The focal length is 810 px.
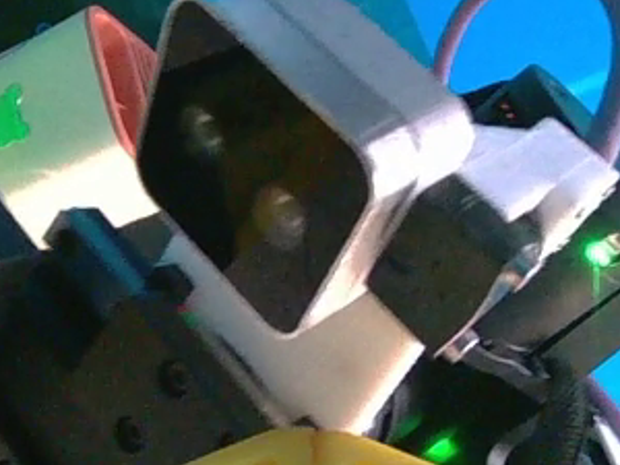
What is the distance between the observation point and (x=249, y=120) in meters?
0.109

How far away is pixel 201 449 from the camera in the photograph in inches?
5.40

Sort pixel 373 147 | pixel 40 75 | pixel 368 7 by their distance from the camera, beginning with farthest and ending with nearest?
pixel 368 7 → pixel 40 75 → pixel 373 147

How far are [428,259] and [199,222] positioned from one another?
0.037m

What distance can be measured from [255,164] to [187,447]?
0.054m

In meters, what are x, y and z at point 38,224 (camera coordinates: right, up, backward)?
(-0.194, 0.006, -0.574)

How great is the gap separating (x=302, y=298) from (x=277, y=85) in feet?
0.108

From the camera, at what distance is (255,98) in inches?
4.18

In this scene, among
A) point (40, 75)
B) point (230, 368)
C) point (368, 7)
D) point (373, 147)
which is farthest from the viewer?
point (368, 7)

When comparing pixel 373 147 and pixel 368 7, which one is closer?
pixel 373 147

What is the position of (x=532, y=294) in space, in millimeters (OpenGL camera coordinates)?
(52, -14, -191)

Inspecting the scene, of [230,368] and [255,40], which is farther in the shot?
[230,368]

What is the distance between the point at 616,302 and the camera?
198 mm

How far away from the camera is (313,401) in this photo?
144mm

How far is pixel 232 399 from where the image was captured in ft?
0.454

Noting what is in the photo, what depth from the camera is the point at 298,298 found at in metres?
0.119

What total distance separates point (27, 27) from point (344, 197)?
72.8 centimetres

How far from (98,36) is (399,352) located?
18.74 inches

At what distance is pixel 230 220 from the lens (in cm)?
12.1

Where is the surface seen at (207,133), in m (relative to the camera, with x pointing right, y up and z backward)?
(-0.015, 0.014, -0.116)

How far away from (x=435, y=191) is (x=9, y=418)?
9.9 centimetres

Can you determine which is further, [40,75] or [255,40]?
[40,75]

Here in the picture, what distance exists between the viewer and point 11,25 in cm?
75.4
